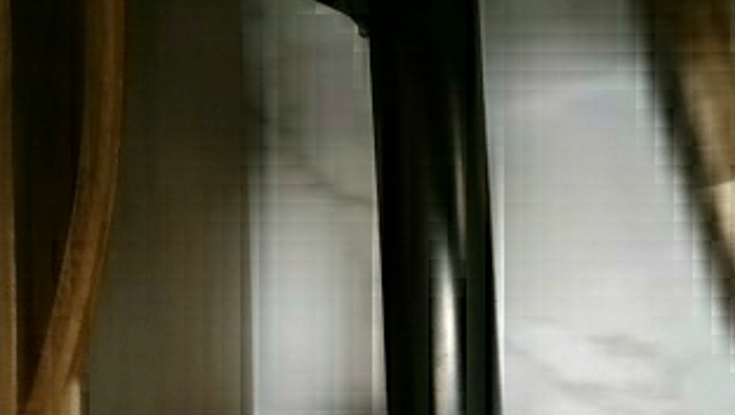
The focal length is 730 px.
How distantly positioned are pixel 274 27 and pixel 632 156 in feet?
0.374

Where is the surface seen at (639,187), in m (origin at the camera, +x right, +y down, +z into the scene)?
(0.079, -0.006, 0.208)

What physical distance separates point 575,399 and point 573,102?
8.6 cm

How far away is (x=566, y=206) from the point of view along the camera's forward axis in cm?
21.0

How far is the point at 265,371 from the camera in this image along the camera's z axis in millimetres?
219

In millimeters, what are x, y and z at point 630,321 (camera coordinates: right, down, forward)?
(76, 33, 208)

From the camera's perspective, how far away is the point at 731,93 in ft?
0.633

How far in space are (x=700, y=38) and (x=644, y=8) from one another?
0.019 m

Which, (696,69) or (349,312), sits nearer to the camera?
(696,69)

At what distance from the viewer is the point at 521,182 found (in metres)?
0.212

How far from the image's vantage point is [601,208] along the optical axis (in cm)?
20.9

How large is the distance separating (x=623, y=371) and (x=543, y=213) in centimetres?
5.0

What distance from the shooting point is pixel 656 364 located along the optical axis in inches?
8.14

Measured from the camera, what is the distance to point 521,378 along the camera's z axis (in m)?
0.211

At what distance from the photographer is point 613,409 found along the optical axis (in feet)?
0.682

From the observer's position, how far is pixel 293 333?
0.219 metres

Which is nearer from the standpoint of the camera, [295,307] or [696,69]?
[696,69]

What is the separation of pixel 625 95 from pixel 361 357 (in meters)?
0.109

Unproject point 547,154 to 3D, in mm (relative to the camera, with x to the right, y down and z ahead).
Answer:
(53, -16, 211)

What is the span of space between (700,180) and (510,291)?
0.062 m
